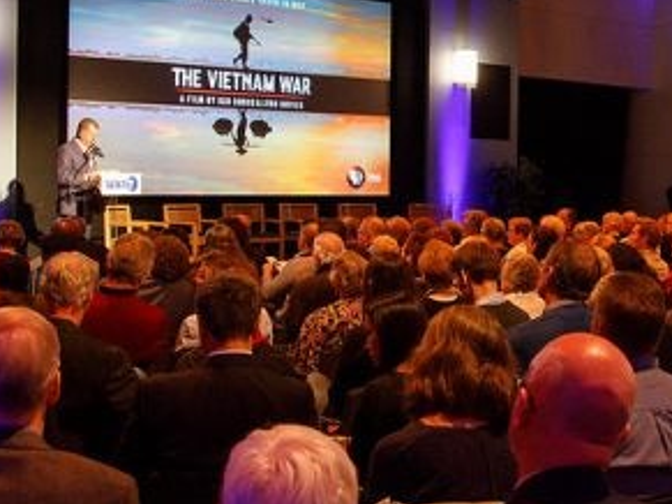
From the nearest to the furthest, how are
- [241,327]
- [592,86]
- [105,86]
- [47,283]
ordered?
[241,327]
[47,283]
[105,86]
[592,86]

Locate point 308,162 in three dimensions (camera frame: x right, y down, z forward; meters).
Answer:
(-0.32, -1.08, 14.99)

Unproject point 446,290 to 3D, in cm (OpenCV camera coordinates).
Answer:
(54, 18, 591)

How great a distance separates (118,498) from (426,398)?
94cm

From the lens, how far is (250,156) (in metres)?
14.5

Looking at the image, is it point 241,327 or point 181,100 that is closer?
point 241,327

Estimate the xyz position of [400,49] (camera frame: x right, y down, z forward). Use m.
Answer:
(0.84, -2.62, 15.89)

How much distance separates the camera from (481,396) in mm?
3462

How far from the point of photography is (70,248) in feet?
24.5

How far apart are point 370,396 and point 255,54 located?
35.5 feet

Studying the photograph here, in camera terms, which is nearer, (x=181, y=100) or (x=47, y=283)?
(x=47, y=283)

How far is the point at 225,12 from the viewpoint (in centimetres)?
1426

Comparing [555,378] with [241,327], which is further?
[241,327]

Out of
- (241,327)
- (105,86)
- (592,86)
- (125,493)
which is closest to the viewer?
(125,493)

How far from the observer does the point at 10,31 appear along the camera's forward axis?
1283 cm

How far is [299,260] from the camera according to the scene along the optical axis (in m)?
7.60

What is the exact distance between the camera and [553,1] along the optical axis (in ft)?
58.4

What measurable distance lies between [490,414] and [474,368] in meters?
0.14

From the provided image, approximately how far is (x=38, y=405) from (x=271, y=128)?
11778 mm

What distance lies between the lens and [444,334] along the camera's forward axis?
11.6 feet

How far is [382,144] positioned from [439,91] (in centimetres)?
114

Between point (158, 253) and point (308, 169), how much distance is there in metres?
8.51

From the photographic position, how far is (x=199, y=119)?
14.2 m
